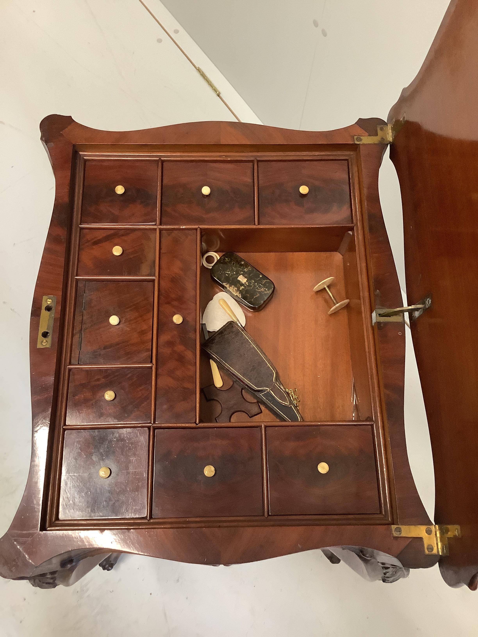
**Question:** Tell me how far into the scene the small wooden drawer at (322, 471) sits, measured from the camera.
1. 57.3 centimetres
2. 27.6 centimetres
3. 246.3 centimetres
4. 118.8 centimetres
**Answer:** 1

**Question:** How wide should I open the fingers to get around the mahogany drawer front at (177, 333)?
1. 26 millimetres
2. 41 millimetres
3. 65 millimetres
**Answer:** 2

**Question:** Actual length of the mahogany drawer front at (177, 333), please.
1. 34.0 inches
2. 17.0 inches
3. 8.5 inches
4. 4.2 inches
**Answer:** 3

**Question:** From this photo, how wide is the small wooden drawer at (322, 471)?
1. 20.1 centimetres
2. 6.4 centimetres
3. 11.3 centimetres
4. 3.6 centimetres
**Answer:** 3

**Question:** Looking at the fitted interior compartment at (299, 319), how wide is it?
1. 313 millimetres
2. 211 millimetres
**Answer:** 2

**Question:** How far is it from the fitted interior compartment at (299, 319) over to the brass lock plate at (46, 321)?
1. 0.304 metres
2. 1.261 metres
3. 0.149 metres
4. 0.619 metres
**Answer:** 1

